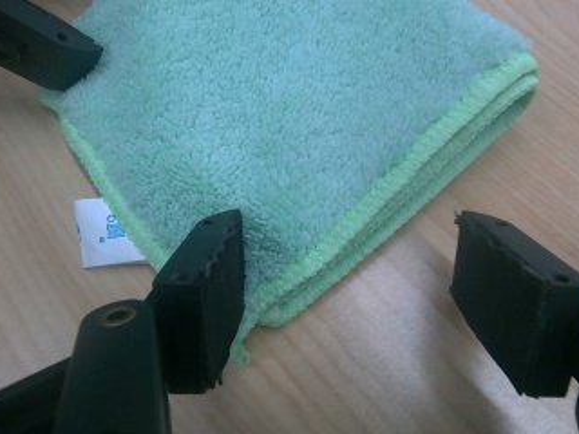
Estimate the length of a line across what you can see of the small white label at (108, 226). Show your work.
True size ~ 1.7 cm
Edge pixels: (105, 201), (113, 264)
Size in pixels = sqrt((113 - 105)**2 + (264 - 201)**2) = 64 px
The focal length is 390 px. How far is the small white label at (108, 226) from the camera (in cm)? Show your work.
Distance from the camera = focal length * true size / size in pixels = 390 * 1.7 / 64 = 10.4 cm
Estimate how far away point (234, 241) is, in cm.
8.3
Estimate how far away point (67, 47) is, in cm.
12.0
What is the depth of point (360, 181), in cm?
9.2
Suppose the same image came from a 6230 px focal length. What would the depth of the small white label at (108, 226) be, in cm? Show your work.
Distance from the camera = focal length * true size / size in pixels = 6230 * 1.7 / 64 = 165.5 cm
